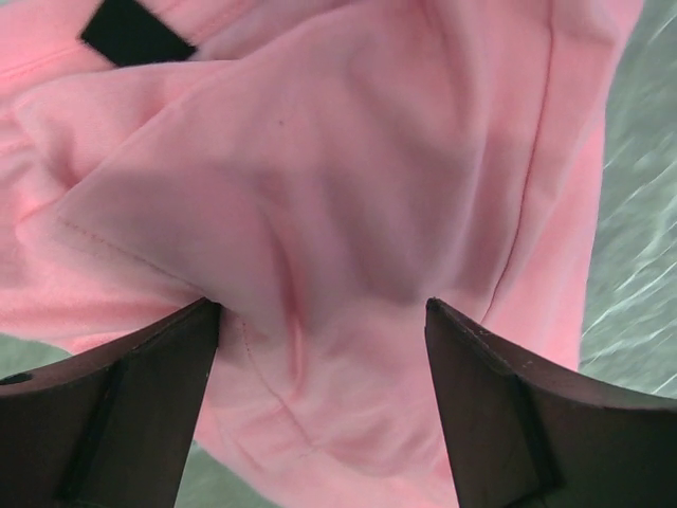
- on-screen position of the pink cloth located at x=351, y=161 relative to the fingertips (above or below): Above.
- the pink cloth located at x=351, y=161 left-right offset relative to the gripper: 1.0 cm to the right.
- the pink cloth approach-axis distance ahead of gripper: 3.1 cm.
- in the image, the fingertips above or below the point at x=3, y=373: Above.
